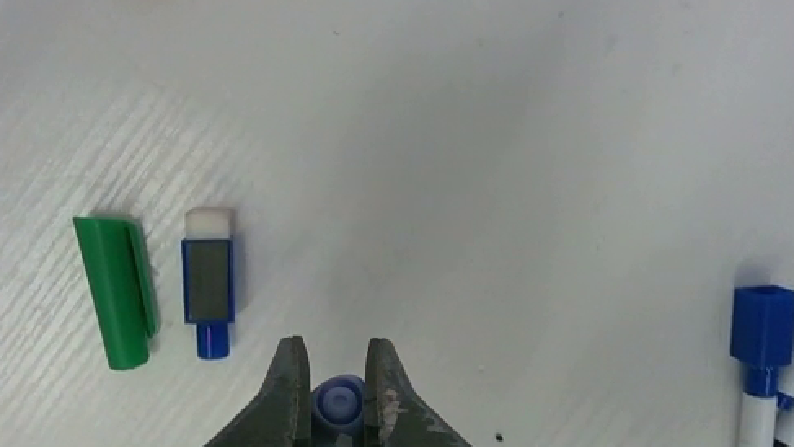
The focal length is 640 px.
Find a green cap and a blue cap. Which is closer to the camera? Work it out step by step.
Green cap: pixel (111, 243), depth ≈ 16.2 cm
Blue cap: pixel (763, 309), depth ≈ 18.7 cm
Compare the depths: 16.2 < 18.7
Closer to the camera: green cap
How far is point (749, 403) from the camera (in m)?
0.196
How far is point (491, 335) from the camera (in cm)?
18.7
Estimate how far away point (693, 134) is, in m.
0.185
